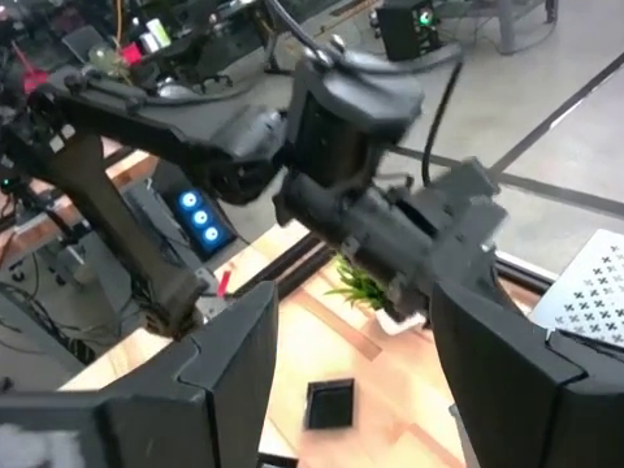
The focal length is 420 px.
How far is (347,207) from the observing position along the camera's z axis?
0.288 m

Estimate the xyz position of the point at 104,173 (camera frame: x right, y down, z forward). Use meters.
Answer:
(-0.232, -0.068, 0.481)

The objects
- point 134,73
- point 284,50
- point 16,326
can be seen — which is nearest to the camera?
point 16,326

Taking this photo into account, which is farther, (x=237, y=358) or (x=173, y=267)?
(x=173, y=267)

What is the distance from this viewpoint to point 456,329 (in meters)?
0.091

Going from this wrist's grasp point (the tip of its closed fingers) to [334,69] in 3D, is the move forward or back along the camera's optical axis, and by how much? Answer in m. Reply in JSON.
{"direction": "forward", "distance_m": 0.133}

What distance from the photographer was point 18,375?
5.995ft

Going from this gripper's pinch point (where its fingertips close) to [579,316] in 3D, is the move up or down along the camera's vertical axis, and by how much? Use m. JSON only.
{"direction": "down", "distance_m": 0.049}

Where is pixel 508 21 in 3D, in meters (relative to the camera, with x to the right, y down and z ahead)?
(1.396, -1.505, 2.926)

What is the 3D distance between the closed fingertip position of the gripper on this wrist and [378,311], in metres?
0.436

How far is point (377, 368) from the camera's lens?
1.784 feet

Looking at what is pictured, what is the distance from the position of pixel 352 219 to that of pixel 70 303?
2.551 metres

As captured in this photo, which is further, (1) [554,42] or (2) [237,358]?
(1) [554,42]

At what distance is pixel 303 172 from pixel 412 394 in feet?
1.111

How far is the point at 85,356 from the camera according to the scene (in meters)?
1.662

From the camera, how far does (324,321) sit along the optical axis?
25.03 inches

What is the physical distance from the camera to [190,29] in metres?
3.962

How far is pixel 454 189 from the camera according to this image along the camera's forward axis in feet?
0.988

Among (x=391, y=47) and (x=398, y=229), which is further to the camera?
(x=391, y=47)

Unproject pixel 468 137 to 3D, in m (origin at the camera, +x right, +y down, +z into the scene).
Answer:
(0.909, -0.561, 2.420)

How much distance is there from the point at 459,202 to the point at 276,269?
485mm

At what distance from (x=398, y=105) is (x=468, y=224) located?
0.076 metres

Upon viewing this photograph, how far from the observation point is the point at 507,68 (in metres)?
2.891

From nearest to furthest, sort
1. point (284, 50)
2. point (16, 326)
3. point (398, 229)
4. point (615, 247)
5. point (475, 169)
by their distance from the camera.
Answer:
1. point (398, 229)
2. point (475, 169)
3. point (615, 247)
4. point (16, 326)
5. point (284, 50)

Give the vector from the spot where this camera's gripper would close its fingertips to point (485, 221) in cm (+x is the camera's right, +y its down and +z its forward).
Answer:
(7.7, -2.4, 11.0)

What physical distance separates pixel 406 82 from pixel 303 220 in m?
0.118

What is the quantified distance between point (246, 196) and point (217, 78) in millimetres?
4929
